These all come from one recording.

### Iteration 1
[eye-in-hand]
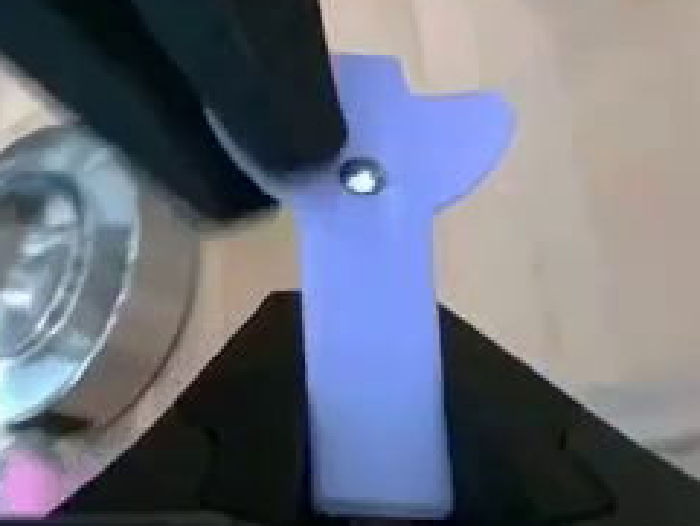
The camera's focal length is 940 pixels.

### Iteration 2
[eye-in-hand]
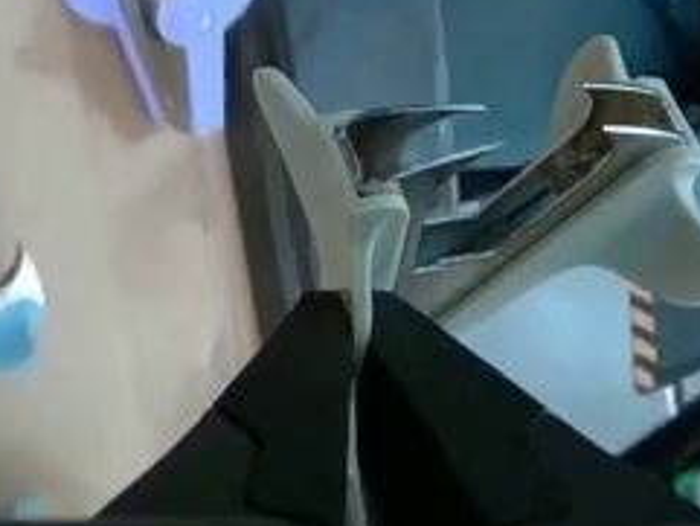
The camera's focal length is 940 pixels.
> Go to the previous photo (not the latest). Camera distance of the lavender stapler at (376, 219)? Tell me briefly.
About 9.3 centimetres from the camera.

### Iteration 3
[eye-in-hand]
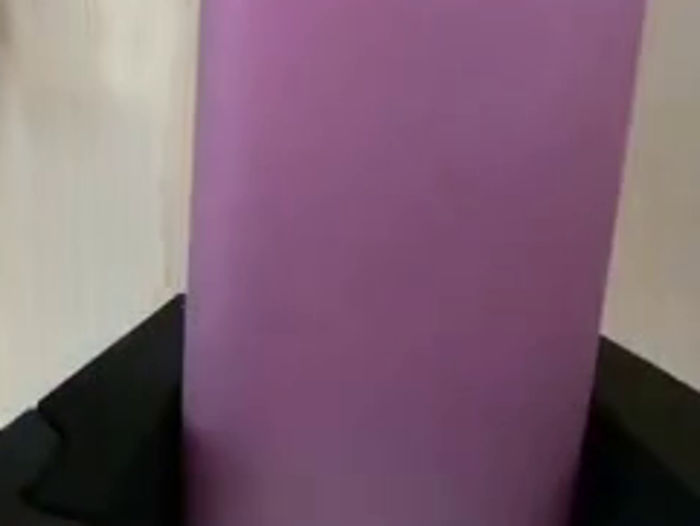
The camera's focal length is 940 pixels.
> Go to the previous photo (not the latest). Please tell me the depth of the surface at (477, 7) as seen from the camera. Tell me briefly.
61.6 centimetres.
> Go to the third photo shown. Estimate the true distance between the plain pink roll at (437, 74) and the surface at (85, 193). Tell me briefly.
~17.7 centimetres
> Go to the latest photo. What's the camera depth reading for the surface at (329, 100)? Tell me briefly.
I'd estimate 6.4 centimetres.
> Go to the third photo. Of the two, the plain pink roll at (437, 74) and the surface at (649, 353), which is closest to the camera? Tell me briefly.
I'd say the plain pink roll at (437, 74).
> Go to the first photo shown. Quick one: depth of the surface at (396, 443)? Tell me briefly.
It's about 8.0 centimetres away.
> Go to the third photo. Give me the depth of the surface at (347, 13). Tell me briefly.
6.2 centimetres.
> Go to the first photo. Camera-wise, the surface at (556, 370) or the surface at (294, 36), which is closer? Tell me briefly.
I'd say the surface at (294, 36).
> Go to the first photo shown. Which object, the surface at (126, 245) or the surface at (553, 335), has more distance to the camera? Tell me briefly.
My answer is the surface at (126, 245).
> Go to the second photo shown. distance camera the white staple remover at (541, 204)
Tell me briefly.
About 13.3 centimetres.
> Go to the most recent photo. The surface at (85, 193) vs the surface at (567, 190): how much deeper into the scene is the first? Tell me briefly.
Roughly 15.8 centimetres.
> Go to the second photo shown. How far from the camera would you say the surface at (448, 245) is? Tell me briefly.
Roughly 12.9 centimetres from the viewpoint.
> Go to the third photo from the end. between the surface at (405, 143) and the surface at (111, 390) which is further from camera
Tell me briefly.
The surface at (111, 390) is further.
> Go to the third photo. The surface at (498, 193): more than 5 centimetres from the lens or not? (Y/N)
Y.
